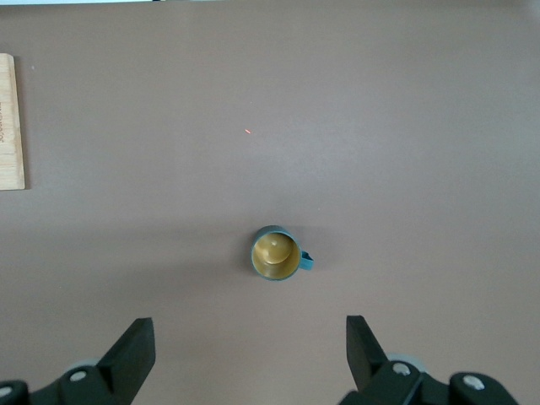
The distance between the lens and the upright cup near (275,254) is 61.2 cm.
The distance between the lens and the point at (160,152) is 59.9 cm.
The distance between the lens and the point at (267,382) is 63.2 cm.
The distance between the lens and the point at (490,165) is 61.6 cm.
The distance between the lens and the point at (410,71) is 60.2 cm.
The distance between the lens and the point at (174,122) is 59.7 cm.
